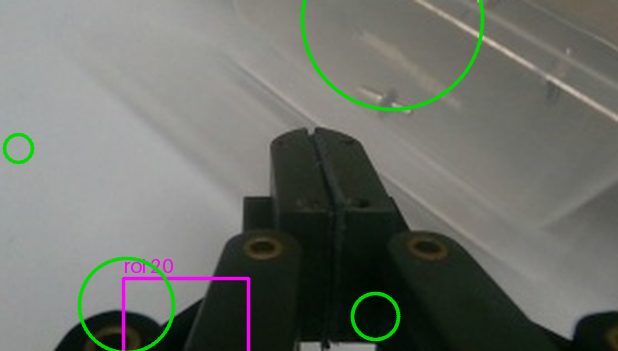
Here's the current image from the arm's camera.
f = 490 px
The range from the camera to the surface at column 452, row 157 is 165 millimetres.
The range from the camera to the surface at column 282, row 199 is 84 millimetres.
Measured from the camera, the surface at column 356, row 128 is 170 millimetres away.
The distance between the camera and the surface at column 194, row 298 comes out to 145 millimetres.
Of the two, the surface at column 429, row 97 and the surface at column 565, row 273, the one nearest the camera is the surface at column 565, row 273.
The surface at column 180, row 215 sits 156 millimetres from the camera.
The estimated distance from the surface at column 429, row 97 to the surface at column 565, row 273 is 70 millimetres.
